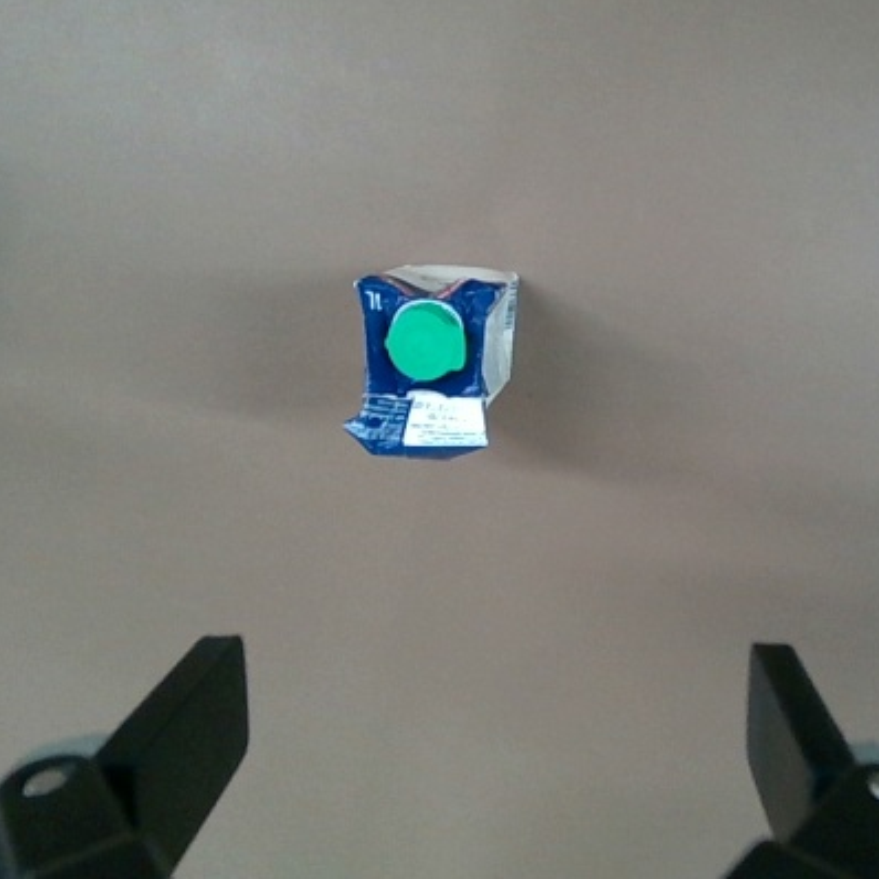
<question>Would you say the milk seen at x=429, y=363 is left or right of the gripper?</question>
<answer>left</answer>
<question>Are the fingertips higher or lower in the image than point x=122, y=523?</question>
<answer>lower</answer>
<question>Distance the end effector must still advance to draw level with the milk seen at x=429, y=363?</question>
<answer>about 0.199 metres</answer>
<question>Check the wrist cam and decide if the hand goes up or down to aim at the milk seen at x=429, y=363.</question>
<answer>up</answer>
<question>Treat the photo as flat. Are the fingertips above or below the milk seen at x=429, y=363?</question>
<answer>below</answer>
